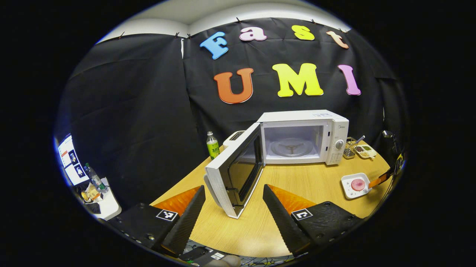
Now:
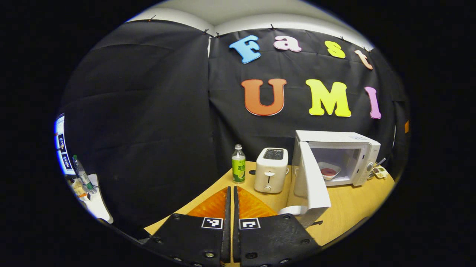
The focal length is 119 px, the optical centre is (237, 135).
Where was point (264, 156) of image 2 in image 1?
[230, 138]
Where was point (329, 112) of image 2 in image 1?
[299, 93]
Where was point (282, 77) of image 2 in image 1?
[249, 66]
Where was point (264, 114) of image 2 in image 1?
[236, 101]
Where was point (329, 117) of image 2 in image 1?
[300, 97]
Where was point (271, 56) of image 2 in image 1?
[238, 48]
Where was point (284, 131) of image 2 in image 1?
[256, 115]
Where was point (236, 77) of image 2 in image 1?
[209, 72]
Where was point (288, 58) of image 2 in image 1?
[253, 47]
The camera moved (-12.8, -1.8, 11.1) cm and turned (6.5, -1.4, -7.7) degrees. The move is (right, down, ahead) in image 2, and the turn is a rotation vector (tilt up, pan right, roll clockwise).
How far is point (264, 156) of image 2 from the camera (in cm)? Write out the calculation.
Match in image 1: (230, 138)
Lens distortion: small
With the camera's turn undone = (230, 138) rotated by (-6.5, 1.4, 7.7) degrees = (232, 151)
Shift in x = 232 - 264 = -32 px
Pixels from centre = 232 - 237 = -5 px
Depth = (focal length · move right - pixels from centre · move ahead) / shift = (119 · (-12.8) - (-5) · 11.1) / (-32) = (-1523.2 - (-55.5)) / (-32) = -1467.7 / (-32) = 45.9 cm
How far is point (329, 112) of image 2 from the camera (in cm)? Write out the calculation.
Match in image 1: (299, 93)
Lens distortion: too large to triangulate
Depth by eye ≈ 61.2 cm
